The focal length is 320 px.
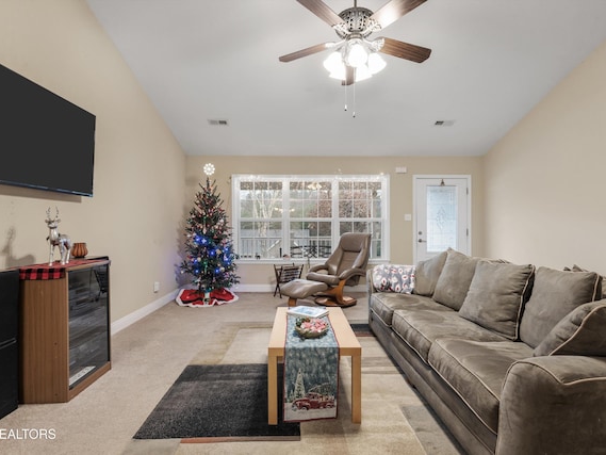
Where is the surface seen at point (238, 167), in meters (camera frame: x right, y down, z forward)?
(-1.14, -1.04, 5.52)

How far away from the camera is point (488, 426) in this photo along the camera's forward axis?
4.14 feet

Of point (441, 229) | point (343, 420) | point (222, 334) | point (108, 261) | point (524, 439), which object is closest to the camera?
point (524, 439)

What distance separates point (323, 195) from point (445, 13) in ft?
10.5

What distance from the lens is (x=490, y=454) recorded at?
1272mm

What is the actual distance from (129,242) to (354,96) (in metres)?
3.31

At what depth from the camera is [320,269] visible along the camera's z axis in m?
4.80

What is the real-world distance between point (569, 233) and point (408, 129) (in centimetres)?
246

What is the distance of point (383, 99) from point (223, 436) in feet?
13.3

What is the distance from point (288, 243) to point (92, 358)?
3.61 meters

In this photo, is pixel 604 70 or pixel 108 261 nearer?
pixel 108 261

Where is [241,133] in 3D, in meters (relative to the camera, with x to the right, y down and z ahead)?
(-0.96, -1.46, 4.91)

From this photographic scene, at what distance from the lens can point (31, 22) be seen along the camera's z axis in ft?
7.79

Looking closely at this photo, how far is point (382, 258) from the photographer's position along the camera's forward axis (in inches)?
221

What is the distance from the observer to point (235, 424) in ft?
5.77

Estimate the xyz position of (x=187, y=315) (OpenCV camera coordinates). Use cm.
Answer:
(-146, 112, 399)

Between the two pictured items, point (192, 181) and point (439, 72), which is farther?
point (192, 181)

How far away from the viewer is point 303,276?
5.55 m

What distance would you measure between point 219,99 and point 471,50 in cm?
300

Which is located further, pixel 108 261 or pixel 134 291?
pixel 134 291

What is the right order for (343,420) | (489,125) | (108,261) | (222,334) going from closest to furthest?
(343,420) → (108,261) → (222,334) → (489,125)

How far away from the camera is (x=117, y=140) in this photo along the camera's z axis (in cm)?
342

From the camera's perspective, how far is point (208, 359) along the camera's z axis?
2.64 metres
